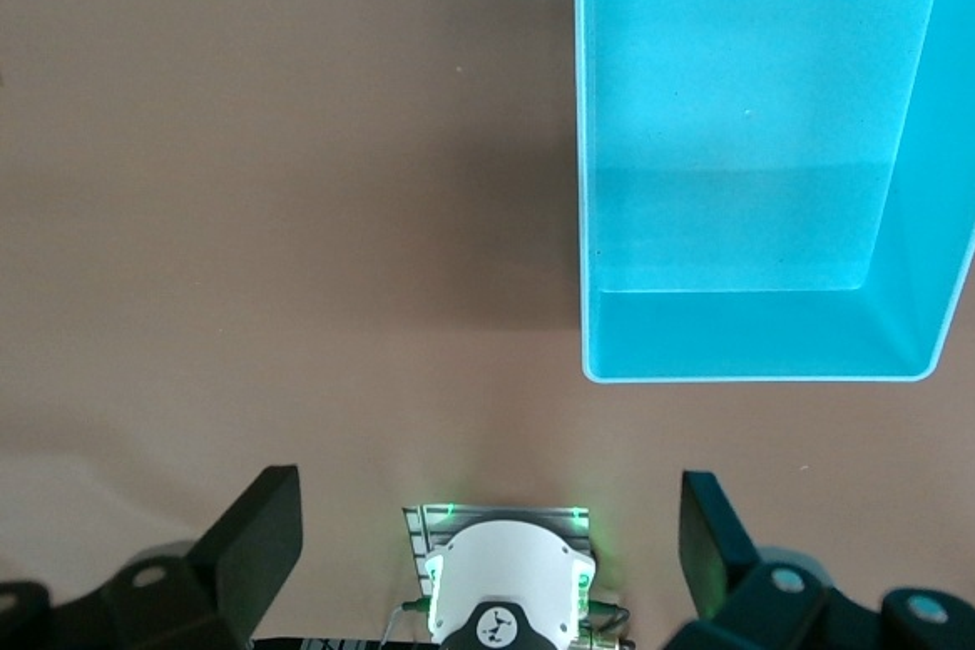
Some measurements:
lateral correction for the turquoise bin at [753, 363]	right
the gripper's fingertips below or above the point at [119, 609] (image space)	above
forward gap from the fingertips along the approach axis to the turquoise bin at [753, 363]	0.29 m
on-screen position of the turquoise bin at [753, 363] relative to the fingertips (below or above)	above
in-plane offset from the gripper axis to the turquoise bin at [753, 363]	right: 0.16 m; down: 0.05 m
